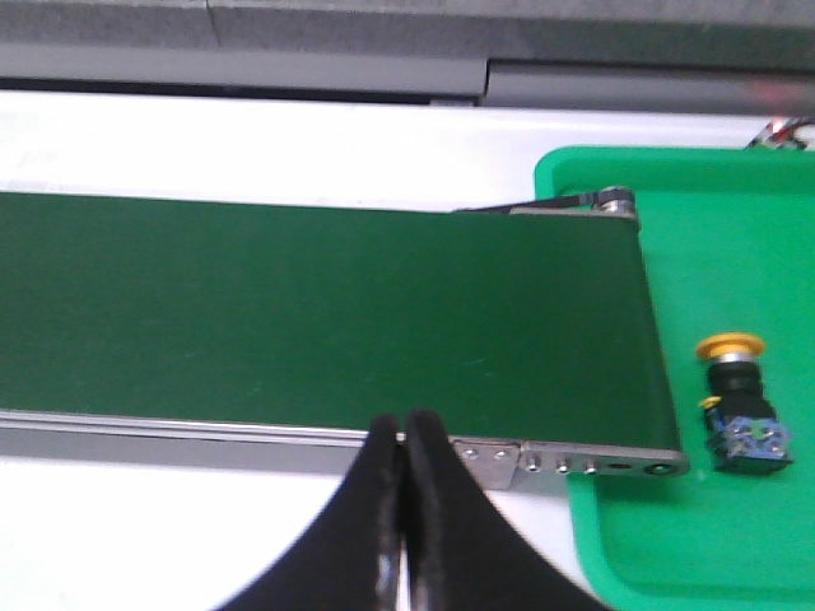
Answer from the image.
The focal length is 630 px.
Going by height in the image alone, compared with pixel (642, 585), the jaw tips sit higher.
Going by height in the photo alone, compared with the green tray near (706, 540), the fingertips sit higher.
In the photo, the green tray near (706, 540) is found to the right of the gripper.
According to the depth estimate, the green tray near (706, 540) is 340mm from the camera.
